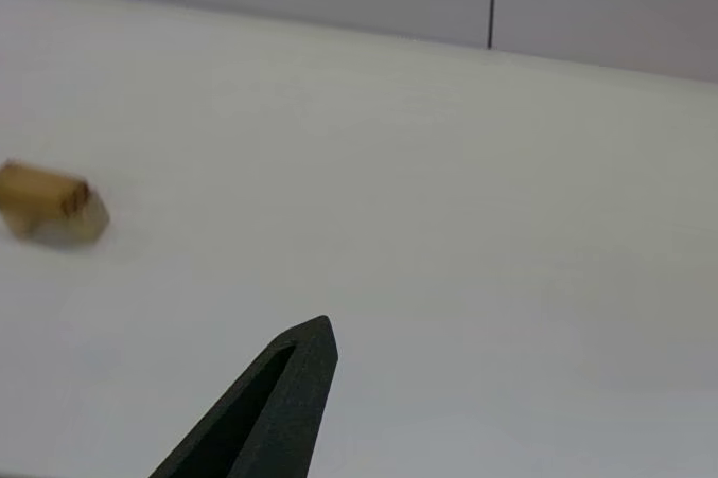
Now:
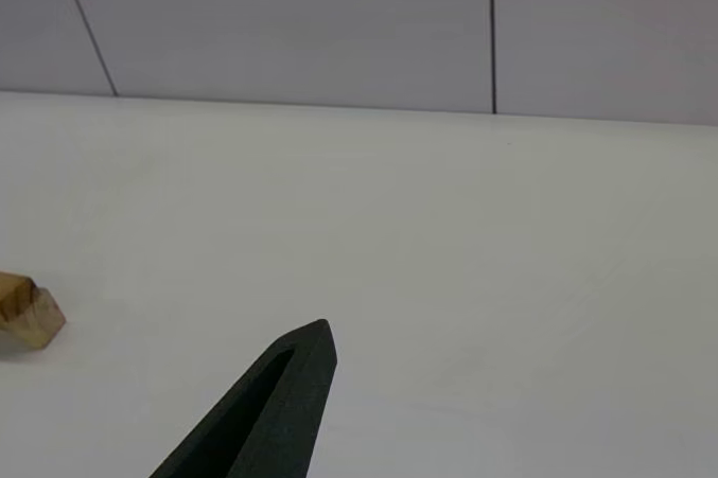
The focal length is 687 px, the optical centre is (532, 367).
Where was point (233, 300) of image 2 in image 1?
[254, 211]
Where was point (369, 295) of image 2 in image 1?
[371, 216]
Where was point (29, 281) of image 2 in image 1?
[83, 184]
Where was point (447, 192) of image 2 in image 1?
[441, 123]
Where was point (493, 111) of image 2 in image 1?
[488, 46]
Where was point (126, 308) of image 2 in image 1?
[161, 211]
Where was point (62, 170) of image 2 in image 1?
[86, 68]
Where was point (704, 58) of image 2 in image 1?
[683, 15]
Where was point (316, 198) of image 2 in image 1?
[324, 119]
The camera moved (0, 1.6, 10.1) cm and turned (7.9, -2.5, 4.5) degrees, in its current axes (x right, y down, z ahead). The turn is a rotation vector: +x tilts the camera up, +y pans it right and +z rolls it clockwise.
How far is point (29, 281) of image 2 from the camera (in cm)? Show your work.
Match in image 1: (83, 184)
Lens distortion: small
Without the rotation = (83, 184) rotated by (-7.9, 2.5, -4.5) degrees = (126, 318)
Parallax in x = 126 - 29 = 97 px
Pixels from centre = 126 - 532 = -406 px
Depth = (focal length · move right - pixels from centre · move ahead) / parallax = (687 · 0 - (-406) · 10.1) / 97 = (0 - (-4100.6)) / 97 = 4100.6 / 97 = 42.3 cm
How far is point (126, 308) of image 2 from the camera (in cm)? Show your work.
Match in image 1: (161, 211)
Lens distortion: small
Without the rotation = (161, 211) rotated by (-7.9, 2.5, -4.5) degrees = (198, 337)
Parallax in x = 198 - 126 = 72 px
Pixels from centre = 198 - 532 = -334 px
Depth = (focal length · move right - pixels from centre · move ahead) / parallax = (687 · 0 - (-334) · 10.1) / 72 = (0 - (-3373.4)) / 72 = 3373.4 / 72 = 46.9 cm
